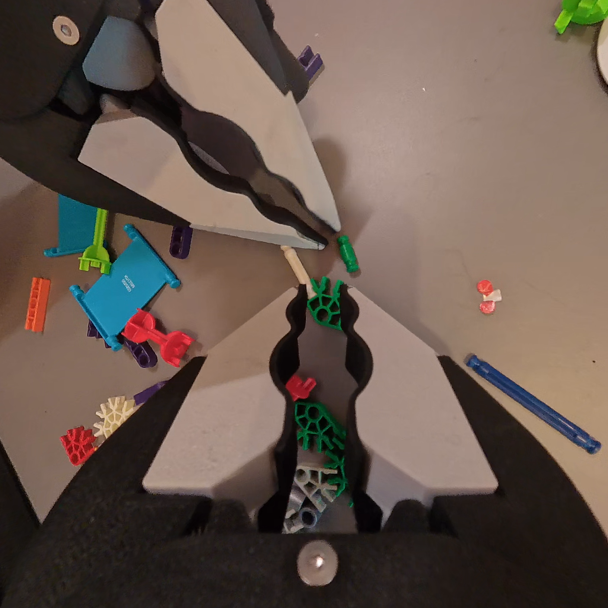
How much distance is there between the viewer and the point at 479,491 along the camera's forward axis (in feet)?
0.195

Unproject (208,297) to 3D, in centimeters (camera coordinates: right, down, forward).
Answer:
(-5.4, -0.2, 20.6)

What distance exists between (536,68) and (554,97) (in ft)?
0.051

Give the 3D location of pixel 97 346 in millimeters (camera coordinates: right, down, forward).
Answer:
(-136, 30, 238)

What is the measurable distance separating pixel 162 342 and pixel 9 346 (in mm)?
160

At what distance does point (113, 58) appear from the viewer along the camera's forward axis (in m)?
0.125

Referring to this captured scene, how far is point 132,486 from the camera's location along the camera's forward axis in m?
0.063

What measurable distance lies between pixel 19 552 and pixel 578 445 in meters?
0.332

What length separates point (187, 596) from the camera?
0.045 meters

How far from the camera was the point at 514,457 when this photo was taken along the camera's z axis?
0.212 ft

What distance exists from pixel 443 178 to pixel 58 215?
26.0 centimetres

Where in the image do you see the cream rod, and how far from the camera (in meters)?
(297,266), 0.180 meters

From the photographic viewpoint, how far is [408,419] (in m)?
0.074

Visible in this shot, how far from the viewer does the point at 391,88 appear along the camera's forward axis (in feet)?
0.566

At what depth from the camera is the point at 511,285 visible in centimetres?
14.4
